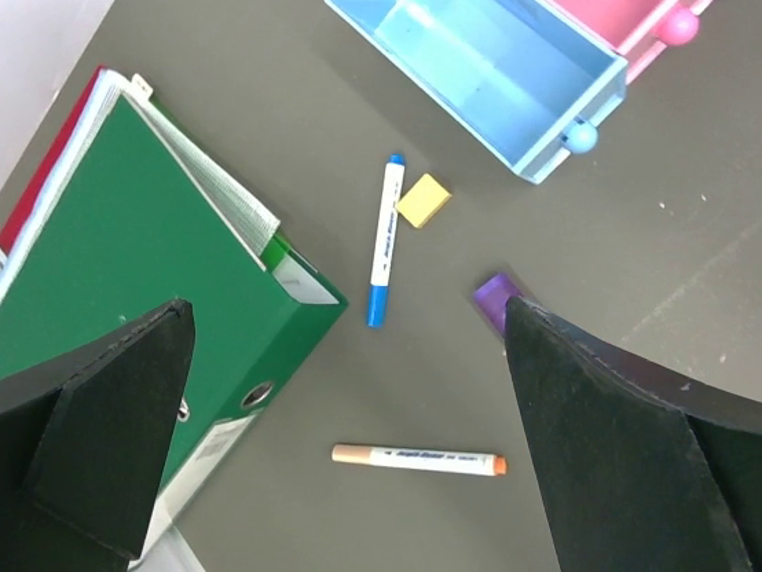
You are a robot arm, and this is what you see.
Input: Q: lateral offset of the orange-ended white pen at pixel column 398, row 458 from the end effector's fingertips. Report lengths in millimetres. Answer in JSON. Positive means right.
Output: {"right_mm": 37}
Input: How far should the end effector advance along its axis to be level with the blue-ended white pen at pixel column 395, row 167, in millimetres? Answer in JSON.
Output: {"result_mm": 205}
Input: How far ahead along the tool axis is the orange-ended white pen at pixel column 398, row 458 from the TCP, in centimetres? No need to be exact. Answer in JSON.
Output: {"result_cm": 4}
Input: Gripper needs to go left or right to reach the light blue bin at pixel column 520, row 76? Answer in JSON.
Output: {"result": "right"}
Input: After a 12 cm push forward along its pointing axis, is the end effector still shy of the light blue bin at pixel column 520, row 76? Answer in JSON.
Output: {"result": true}
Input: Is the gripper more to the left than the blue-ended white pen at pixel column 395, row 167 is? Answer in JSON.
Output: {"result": true}
